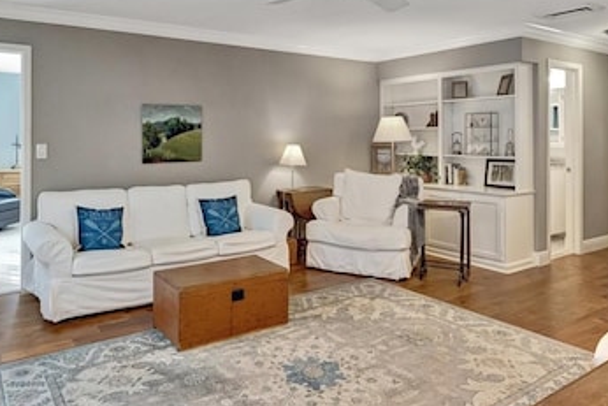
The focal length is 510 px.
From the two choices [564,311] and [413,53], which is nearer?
[564,311]

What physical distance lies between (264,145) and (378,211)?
1.44m

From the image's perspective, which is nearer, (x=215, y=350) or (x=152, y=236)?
(x=215, y=350)

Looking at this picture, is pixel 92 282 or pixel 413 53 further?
pixel 413 53

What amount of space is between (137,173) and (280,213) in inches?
55.3

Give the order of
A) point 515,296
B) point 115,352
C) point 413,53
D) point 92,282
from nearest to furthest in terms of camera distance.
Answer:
point 115,352 → point 92,282 → point 515,296 → point 413,53

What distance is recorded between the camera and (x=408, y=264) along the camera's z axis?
4818 mm

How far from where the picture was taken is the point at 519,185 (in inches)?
208

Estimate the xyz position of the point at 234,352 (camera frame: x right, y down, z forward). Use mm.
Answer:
(-426, 891, 3202)

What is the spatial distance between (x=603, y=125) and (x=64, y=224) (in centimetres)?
588

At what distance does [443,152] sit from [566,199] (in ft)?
4.81

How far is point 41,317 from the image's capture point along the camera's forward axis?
3.81 metres

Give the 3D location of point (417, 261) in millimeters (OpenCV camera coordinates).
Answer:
(1097, 544, 5139)

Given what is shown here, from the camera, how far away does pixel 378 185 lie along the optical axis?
526 centimetres

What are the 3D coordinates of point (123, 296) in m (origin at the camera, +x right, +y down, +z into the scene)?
(-1.36, 0.69, 3.91)

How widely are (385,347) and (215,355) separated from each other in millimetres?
1049

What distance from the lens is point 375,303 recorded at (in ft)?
13.6

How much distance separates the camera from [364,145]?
21.5 ft

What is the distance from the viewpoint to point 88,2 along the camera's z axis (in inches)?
154

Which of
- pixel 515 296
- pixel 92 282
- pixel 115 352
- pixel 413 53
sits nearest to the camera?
pixel 115 352

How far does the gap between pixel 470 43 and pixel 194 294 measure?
395 centimetres

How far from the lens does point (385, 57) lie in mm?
6341

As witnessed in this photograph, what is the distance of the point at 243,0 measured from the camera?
153 inches
